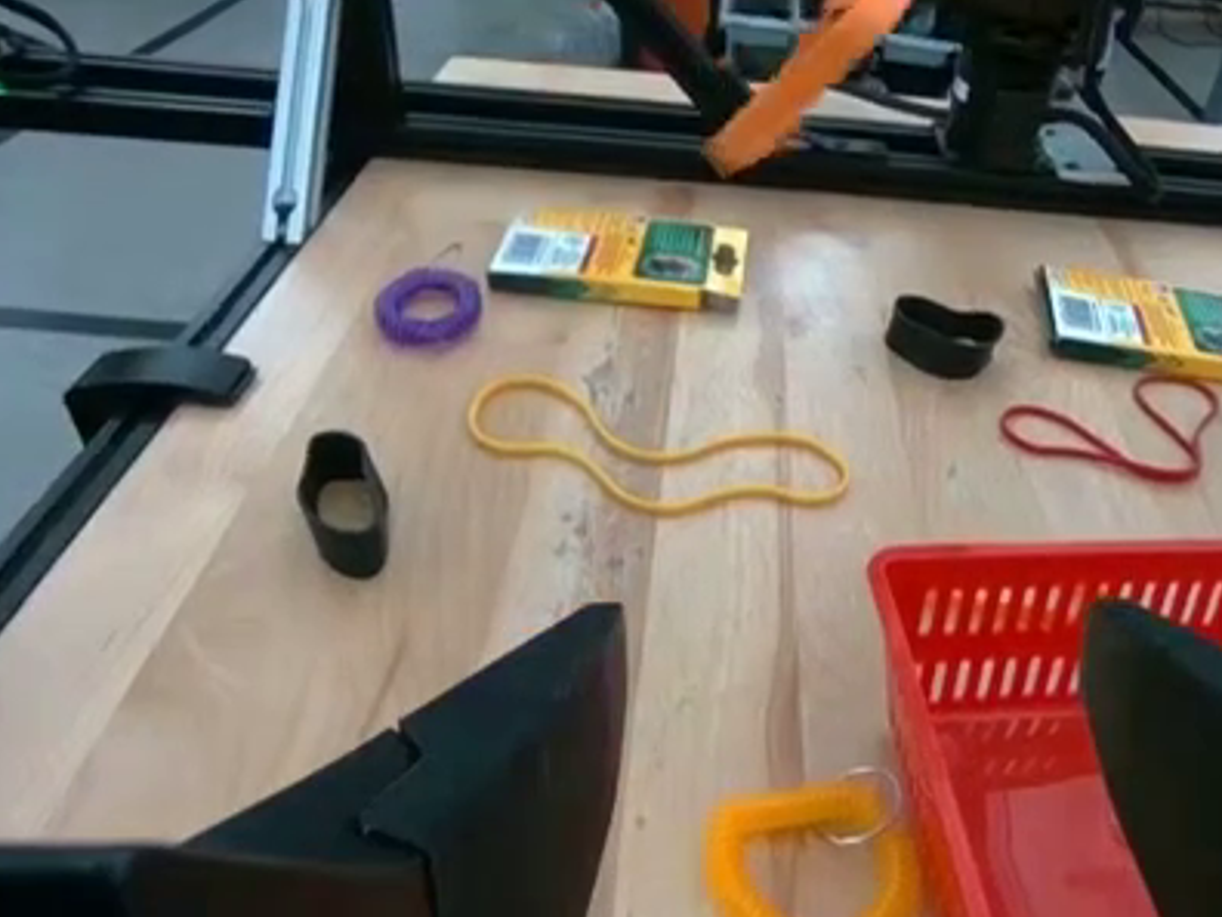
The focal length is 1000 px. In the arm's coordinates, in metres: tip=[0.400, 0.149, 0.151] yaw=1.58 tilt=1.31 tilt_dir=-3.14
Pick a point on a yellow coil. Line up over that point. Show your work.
Yellow coil: at (810, 866)
Where the gripper would land: below the image
Offset right in the image ~ 0.009 m
Offset up in the image ~ 0.069 m
Image right, in the arm's axes = (cos(yaw), sin(yaw)) = (cos(1.58), sin(1.58)) = (-0.009, 1.000)
Image up, in the arm's axes = (-sin(yaw), cos(yaw)) = (-1.000, -0.009)
Move = offset right * image right + offset up * image up = 0.009 * (-0.009, 1.000) + 0.069 * (-1.000, -0.009) = (-0.069, 0.008) m
New position = tip + move = (0.400, 0.149) + (-0.069, 0.008) = (0.331, 0.157) m
Distance to move = sqrt((-0.069)**2 + 0.008**2) = 0.069 m
Lined up to begin with (within 0.02 m)? 0.069 >= 0.02, so no
